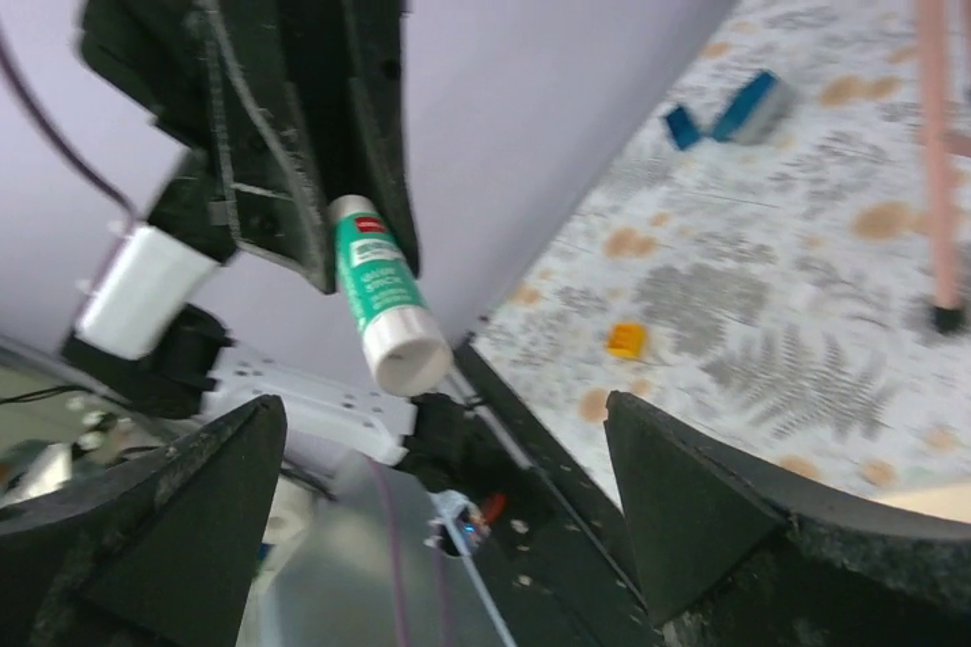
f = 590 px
Q1. How far away does the glue stick sit from the point where this was shot? Roughly is fine.
A1. Approx. 137 millimetres

Q2. Grasp planning: width of the glue stick? Roughly is fine.
A2. Approx. 17 millimetres

